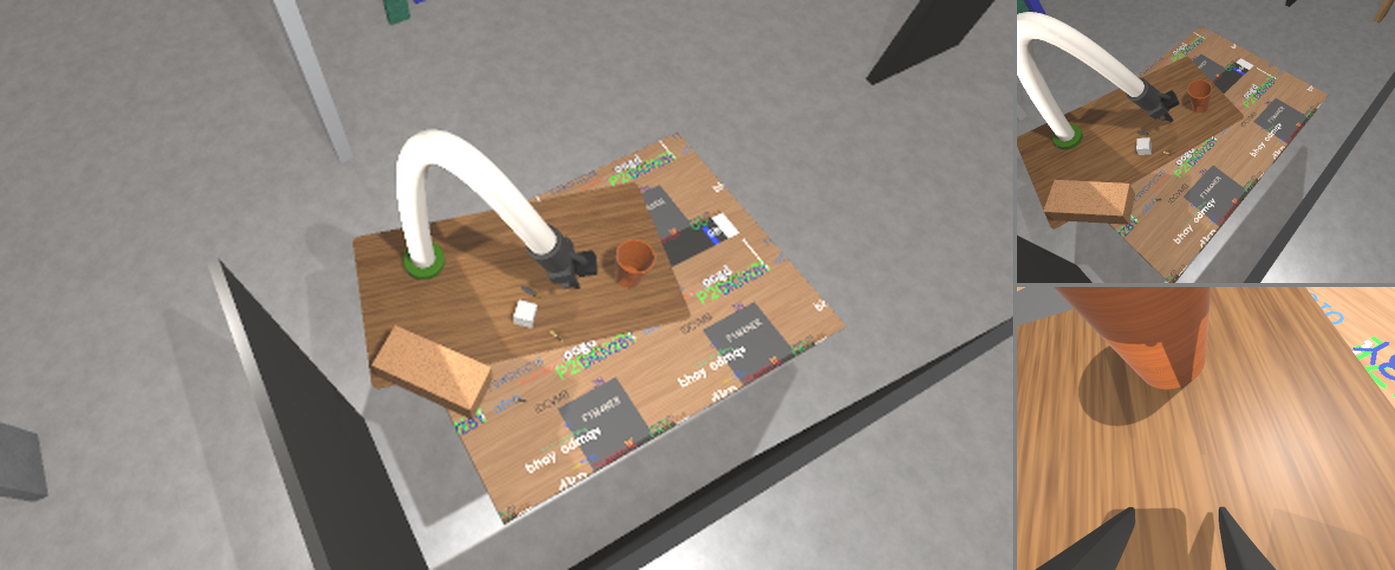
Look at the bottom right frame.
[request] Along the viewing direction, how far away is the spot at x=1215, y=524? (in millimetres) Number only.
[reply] 99
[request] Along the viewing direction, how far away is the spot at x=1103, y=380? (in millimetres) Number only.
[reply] 139
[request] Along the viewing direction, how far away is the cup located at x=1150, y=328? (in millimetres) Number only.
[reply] 75
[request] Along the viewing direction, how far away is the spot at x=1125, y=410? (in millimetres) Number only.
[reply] 128
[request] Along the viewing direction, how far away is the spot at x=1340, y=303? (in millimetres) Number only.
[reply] 149
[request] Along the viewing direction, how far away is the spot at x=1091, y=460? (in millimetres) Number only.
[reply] 116
